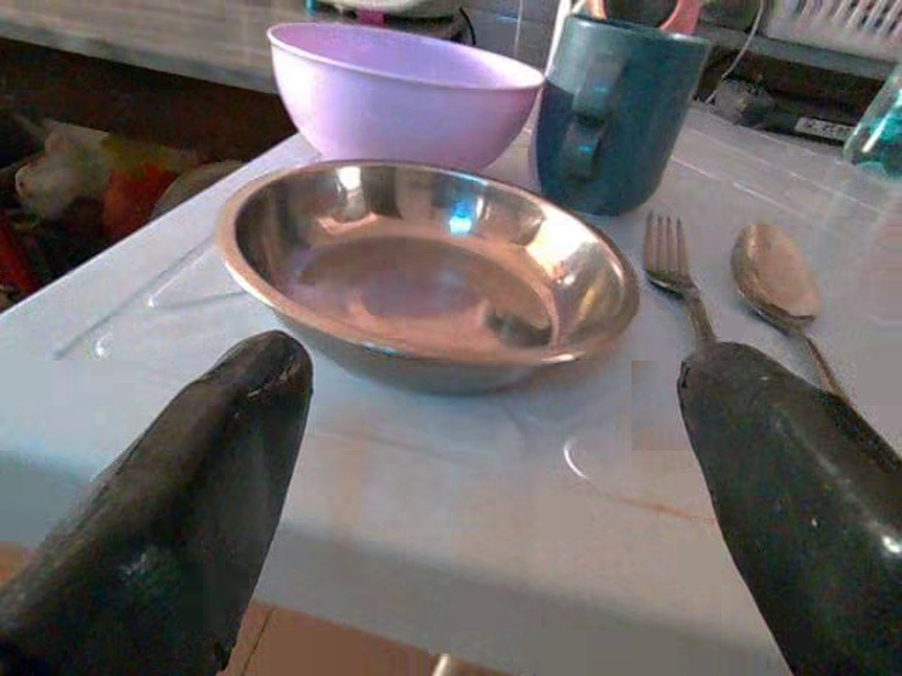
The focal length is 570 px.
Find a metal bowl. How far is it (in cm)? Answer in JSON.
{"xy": [437, 280], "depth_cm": 21.8}
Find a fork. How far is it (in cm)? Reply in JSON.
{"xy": [665, 259], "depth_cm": 27.0}
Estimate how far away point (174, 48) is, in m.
0.50
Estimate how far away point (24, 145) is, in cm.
105.9
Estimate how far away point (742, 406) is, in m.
0.08
